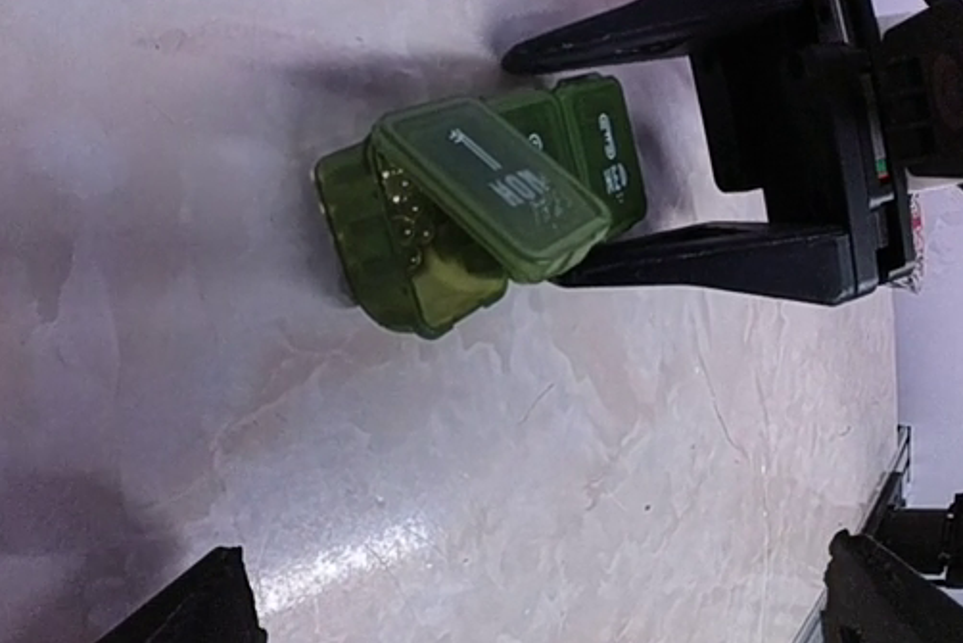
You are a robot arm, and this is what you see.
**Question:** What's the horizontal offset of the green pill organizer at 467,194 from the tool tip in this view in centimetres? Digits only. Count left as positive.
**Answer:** 1.2

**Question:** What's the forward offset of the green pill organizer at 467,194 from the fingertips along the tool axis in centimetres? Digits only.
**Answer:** 4.2

